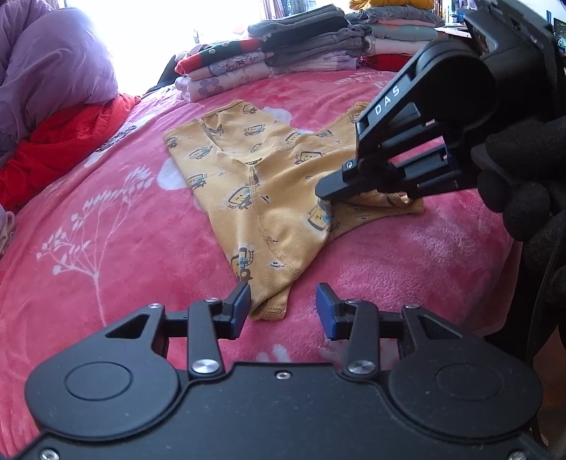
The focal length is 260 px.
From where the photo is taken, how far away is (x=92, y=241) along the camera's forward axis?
0.241 meters

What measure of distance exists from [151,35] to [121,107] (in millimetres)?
2839

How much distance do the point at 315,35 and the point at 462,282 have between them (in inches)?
24.29

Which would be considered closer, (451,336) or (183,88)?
(451,336)

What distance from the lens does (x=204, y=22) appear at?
252.0cm

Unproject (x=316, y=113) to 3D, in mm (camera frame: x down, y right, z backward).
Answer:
(-172, 48, -365)

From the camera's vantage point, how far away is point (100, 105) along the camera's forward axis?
21.07 inches

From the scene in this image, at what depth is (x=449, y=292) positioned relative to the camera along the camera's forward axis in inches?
5.93

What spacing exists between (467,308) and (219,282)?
179mm

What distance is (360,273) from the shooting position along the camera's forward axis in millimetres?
171

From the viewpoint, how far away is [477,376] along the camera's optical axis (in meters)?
0.046

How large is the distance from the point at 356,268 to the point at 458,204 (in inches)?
4.74

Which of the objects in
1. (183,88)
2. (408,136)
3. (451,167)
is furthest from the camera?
(183,88)

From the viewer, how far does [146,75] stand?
2.528 meters

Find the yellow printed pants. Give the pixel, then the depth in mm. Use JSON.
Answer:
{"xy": [255, 184], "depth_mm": 247}

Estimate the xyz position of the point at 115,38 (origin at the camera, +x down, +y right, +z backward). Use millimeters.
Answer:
(-2212, -1963, -1980)

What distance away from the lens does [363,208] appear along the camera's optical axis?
0.710 feet

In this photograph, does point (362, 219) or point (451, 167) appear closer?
point (451, 167)

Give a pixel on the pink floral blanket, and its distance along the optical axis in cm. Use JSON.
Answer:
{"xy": [105, 230], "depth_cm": 25.2}
